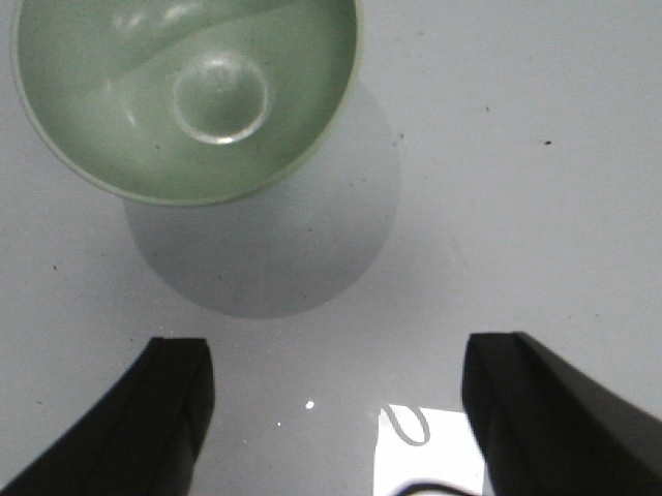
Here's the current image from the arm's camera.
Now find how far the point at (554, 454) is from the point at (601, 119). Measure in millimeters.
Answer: Approximately 223 millimeters
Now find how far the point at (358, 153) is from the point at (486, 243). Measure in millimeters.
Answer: Approximately 77 millimeters
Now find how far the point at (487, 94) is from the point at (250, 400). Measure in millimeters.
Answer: Approximately 190 millimeters
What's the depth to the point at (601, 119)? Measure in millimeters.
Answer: Approximately 256 millimeters
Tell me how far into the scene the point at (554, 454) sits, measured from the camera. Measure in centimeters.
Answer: Approximately 7.9 centimeters
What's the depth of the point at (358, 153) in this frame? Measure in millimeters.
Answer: Approximately 255 millimeters
